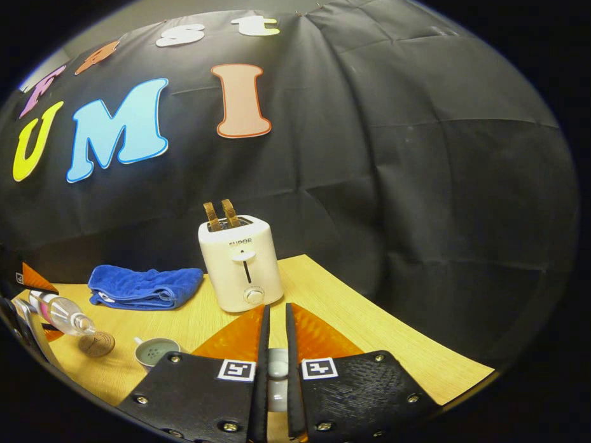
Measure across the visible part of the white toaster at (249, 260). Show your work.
True span ≈ 12.1 cm
Opposite edges: (207, 270), (276, 254)
Span in pixels = √((276 - 207)² + (270 - 254)²) = 71 px
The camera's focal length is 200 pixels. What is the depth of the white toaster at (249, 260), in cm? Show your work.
Distance from the camera = focal length × true span / span in pixels = 200 × 12.1 / 71 = 34.1 cm
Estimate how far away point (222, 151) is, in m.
0.520
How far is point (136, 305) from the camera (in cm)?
34.0
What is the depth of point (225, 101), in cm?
49.7
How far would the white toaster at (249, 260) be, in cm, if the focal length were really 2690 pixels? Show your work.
Distance from the camera = focal length × true span / span in pixels = 2690 × 12.1 / 71 = 458.4 cm
